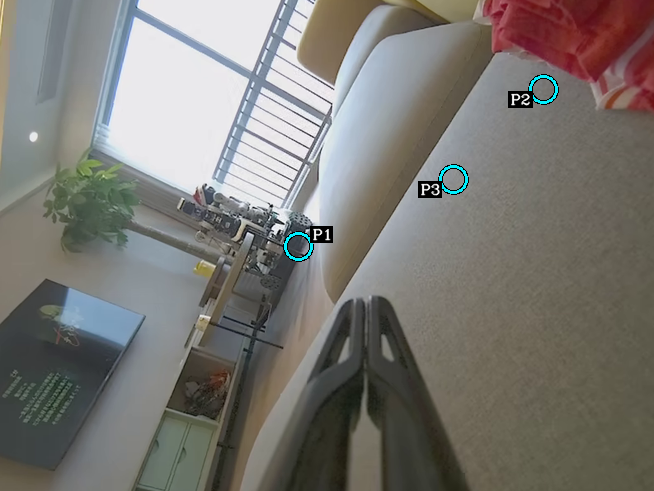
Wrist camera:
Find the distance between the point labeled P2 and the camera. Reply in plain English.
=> 0.271 meters or so.
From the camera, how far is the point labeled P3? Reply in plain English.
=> 0.343 meters or so.
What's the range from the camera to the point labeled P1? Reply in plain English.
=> Looks like 3.398 meters.
